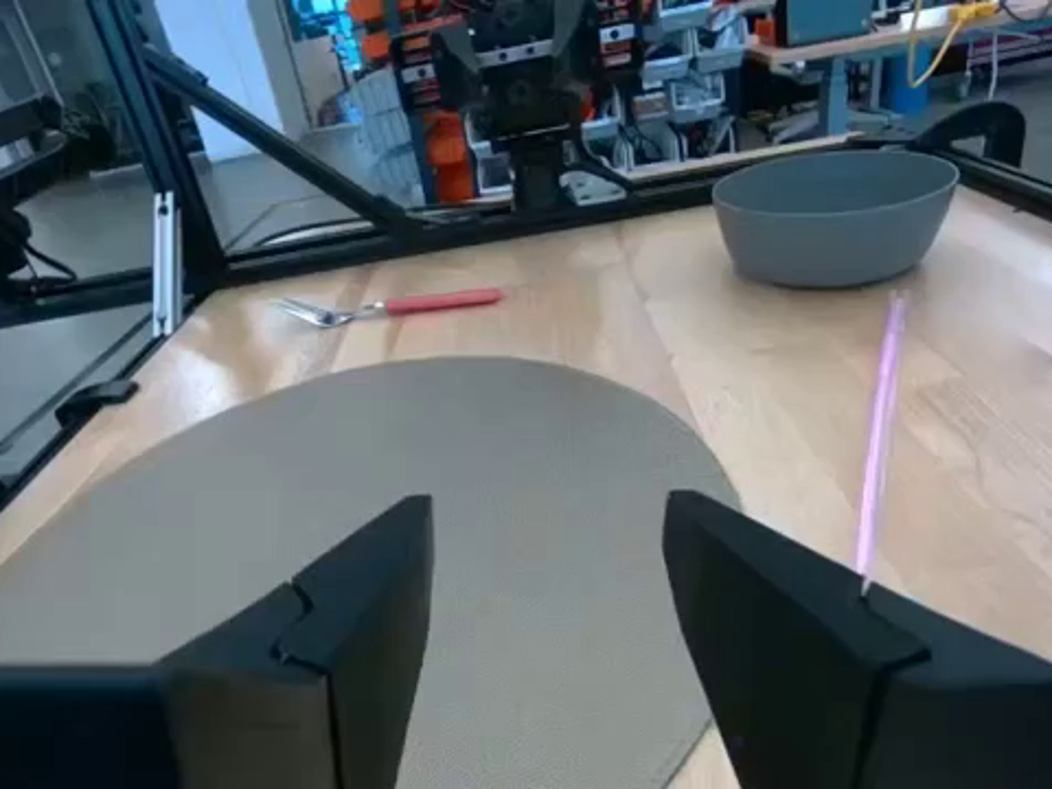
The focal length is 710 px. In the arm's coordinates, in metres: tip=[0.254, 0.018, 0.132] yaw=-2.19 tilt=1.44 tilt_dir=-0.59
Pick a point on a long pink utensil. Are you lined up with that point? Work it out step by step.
Long pink utensil: at (882, 408)
Going straight down, the gripper lands: below the picture
Offset right in the picture ≈ 0.175 m
Offset up in the picture ≈ 0.239 m
Picture right, in the arm's axes = (cos(yaw), sin(yaw)) = (cos(-2.19), sin(-2.19)) = (-0.580, -0.814)
Picture up, in the arm's axes = (-sin(yaw), cos(yaw)) = (0.814, -0.580)
Move = offset right · picture right + offset up · picture up = 0.175 · (-0.580, -0.814) + 0.239 · (0.814, -0.580) = (0.093, -0.281) m
New position = tip + move = (0.254, 0.018) + (0.093, -0.281) = (0.347, -0.263) m
Length of the move = √(0.093² + (-0.281)²) = 0.296 m
Lined up (within 0.02 m)? 0.296 ≥ 0.02, so no
